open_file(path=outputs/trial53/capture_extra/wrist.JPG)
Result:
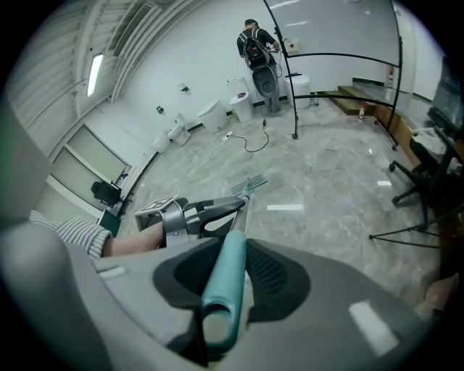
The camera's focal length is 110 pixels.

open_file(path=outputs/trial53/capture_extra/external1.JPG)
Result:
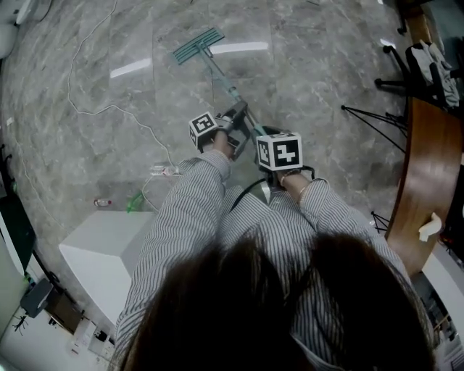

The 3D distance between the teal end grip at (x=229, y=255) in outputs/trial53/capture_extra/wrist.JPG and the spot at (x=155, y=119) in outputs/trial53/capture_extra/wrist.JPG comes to four hundred twenty-five centimetres.
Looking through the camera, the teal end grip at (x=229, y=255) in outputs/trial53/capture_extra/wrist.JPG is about ten centimetres away.
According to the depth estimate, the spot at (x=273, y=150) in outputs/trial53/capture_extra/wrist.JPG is one hundred thirteen centimetres from the camera.
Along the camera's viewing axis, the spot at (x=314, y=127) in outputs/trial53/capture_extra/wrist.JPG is one hundred six centimetres out.
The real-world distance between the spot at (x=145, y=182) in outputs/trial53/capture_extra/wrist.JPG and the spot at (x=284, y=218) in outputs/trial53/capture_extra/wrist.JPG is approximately three hundred sixteen centimetres.
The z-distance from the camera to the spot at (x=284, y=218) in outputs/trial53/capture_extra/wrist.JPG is seventy-two centimetres.
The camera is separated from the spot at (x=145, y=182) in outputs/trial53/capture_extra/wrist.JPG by two hundred forty-two centimetres.
